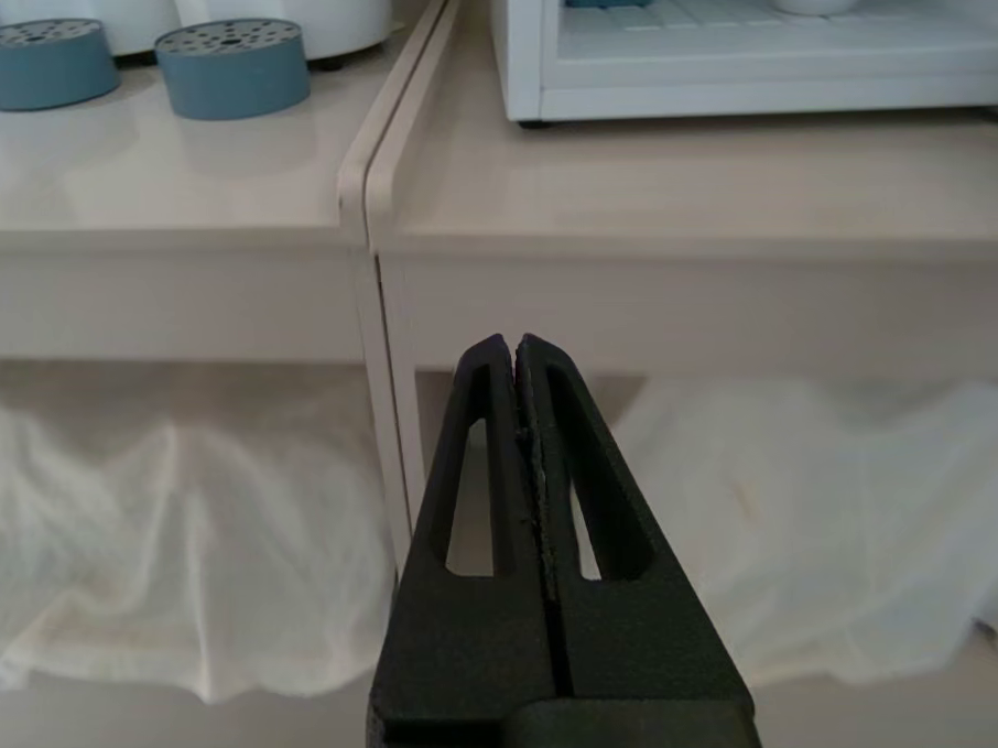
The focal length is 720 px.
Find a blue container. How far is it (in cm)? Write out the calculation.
Location: (234, 62)
Opposite edges: (165, 81), (304, 57)
Apparent size = √((304 − 165)² + (81 − 57)²) = 141 px
Real size ≈ 11.1 cm
Distance = focal length × real size / apparent size = 720 × 11.1 / 141 = 56.7 cm
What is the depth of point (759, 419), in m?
0.614
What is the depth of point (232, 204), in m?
0.441
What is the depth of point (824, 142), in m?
0.480
